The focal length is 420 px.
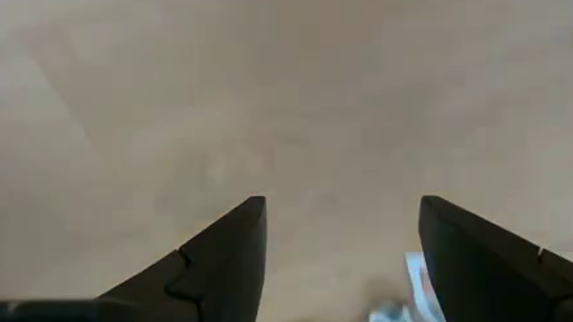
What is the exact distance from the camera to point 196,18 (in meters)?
0.15

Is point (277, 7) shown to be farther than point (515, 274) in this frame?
Yes

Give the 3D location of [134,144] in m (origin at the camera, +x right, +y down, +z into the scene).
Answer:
(-0.064, -0.007, 0.179)

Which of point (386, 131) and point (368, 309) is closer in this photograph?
point (386, 131)

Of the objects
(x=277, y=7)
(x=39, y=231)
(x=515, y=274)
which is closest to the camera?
(x=515, y=274)

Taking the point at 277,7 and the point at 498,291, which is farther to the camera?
the point at 277,7

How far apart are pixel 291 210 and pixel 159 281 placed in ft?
0.43

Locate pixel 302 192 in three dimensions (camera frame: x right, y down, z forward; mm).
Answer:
(7, 14, 190)

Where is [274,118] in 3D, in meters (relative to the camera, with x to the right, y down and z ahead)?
(-0.005, -0.018, 0.173)

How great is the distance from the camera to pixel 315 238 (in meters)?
0.20

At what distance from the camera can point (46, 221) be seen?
0.20m

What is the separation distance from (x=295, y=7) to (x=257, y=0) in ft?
0.05

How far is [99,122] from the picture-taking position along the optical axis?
6.87 inches

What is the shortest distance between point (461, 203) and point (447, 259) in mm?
114

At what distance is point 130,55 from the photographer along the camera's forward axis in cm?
16.1

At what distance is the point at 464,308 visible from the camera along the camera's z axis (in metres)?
0.08

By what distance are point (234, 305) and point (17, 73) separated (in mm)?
143

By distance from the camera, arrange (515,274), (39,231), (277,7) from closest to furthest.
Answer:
1. (515,274)
2. (277,7)
3. (39,231)

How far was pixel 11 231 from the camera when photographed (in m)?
0.20

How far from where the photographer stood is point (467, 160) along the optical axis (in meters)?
0.18

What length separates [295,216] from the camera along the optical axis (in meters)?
0.20

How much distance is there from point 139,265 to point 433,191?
14.4cm

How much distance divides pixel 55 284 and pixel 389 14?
20.1 cm
